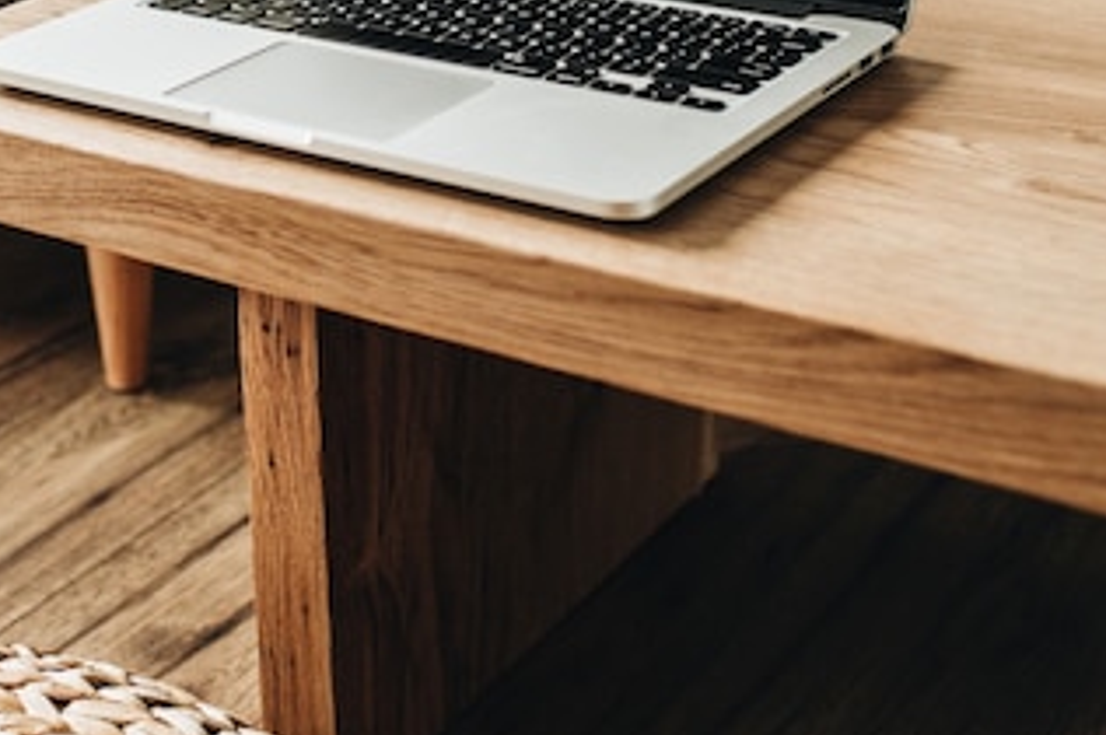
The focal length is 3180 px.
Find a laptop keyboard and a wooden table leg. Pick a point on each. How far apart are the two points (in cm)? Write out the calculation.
Laptop keyboard: pixel (505, 22), depth ≈ 133.8 cm
Wooden table leg: pixel (428, 519), depth ≈ 145.3 cm
Offset in the image plane ≈ 23.0 cm
Depth offset = 145.3 - 133.8 = 11.5 cm
Total distance = √(offset in the image plane² + depth offset²) = √(23.0² + 11.5²) = 25.7 cm
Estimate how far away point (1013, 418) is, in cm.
107.4
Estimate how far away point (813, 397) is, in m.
1.112
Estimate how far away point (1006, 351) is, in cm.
107.8
